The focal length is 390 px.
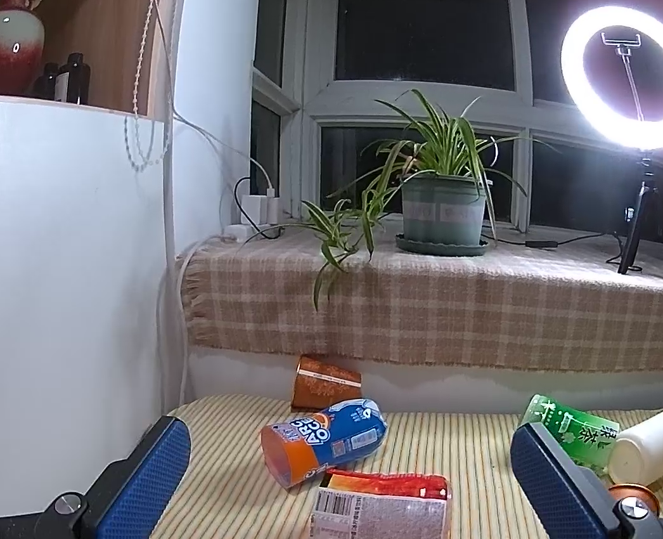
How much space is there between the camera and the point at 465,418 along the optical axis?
461 millimetres

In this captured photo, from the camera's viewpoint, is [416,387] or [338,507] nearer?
[338,507]

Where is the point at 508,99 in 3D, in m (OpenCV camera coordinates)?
(0.542, -0.546, 1.054)

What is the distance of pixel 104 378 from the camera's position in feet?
1.270

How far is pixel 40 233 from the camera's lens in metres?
0.295

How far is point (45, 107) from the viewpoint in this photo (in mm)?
277

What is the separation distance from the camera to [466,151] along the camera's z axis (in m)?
0.515

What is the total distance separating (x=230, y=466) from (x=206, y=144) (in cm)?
48.7

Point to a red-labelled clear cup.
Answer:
(383, 527)

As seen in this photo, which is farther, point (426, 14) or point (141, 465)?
point (426, 14)

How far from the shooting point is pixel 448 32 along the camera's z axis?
1066 millimetres

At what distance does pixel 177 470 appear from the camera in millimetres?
92

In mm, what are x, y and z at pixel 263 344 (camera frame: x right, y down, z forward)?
(-94, 100, 522)

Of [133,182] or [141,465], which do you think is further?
[133,182]

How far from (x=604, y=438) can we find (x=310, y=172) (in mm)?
1075

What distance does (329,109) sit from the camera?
1.156 meters

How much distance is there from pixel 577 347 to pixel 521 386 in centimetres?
9.7

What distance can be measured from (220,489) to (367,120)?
3.572 ft
